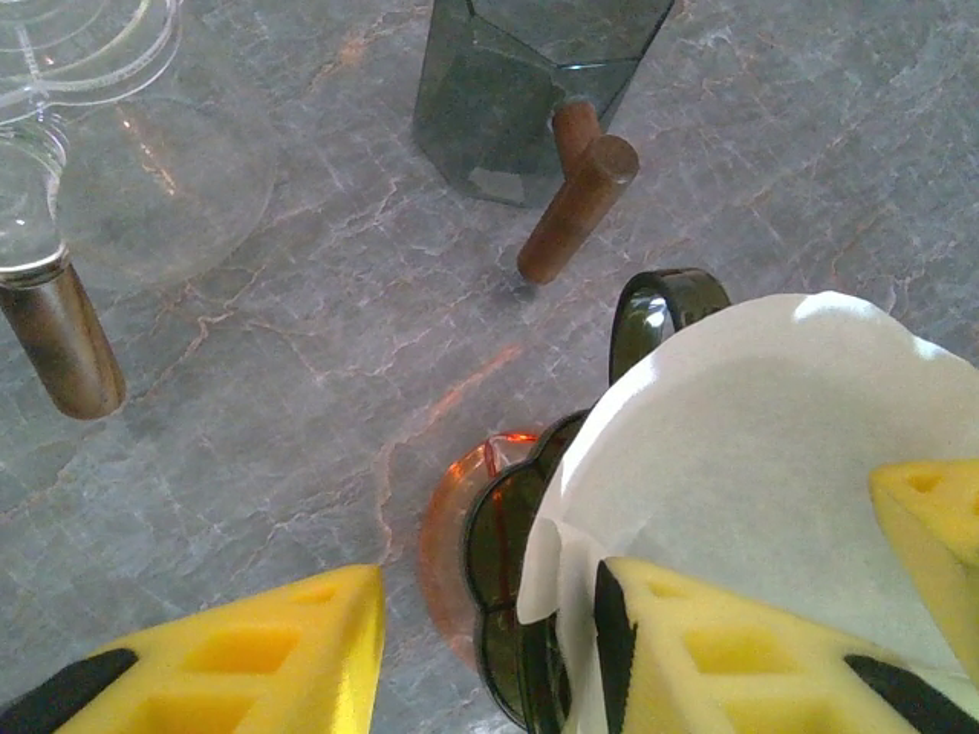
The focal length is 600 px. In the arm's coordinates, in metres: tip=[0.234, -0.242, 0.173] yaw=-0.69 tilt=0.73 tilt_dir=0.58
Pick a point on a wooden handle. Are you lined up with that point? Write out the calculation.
Wooden handle: at (606, 167)
Where the gripper would land if lowered vertically: (396, 545)
Offset right in the image ≈ 0.057 m
Offset up in the image ≈ 0.122 m
Image right, in the arm's axes = (cos(yaw), sin(yaw)) = (cos(-0.69), sin(-0.69)) = (0.771, -0.637)
Image up, in the arm's axes = (-sin(yaw), cos(yaw)) = (0.637, 0.771)
Move = offset right * image right + offset up * image up = 0.057 * (0.771, -0.637) + 0.122 * (0.637, 0.771) = (0.122, 0.058) m
Target = tip + move = (0.234, -0.242) + (0.122, 0.058) = (0.356, -0.184) m
Distance to move = sqrt(0.122^2 + 0.058^2) = 0.135 m
Lined up (within 0.02 m)? 0.135 >= 0.02, so no
